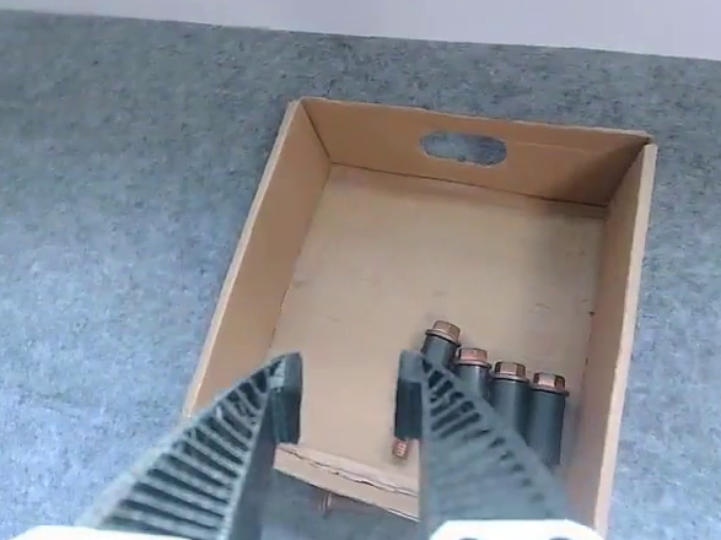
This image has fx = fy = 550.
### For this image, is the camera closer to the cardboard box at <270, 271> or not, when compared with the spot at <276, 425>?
No

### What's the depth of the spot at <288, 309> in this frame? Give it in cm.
34.7 cm

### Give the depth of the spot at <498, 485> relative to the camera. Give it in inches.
3.4 in

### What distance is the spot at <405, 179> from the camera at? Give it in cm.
35.9 cm

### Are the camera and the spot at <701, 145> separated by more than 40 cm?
No

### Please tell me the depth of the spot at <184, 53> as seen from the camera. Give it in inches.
18.0 in

